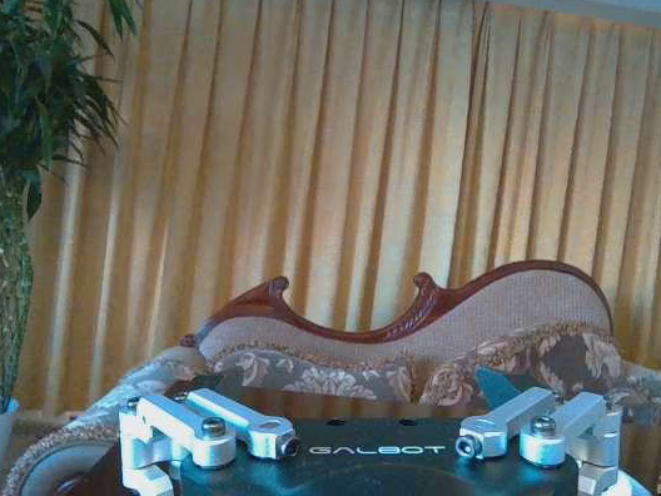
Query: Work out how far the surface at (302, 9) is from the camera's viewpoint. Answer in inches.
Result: Approximately 96.2 inches.
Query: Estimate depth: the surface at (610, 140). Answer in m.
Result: Approximately 2.583 meters.
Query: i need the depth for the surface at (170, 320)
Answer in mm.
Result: Approximately 2427 millimeters.
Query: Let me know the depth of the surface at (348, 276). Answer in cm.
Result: Approximately 246.8 centimeters.
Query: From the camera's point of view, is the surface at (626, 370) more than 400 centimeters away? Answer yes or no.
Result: No.
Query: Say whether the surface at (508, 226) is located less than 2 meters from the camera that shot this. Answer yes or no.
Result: No.
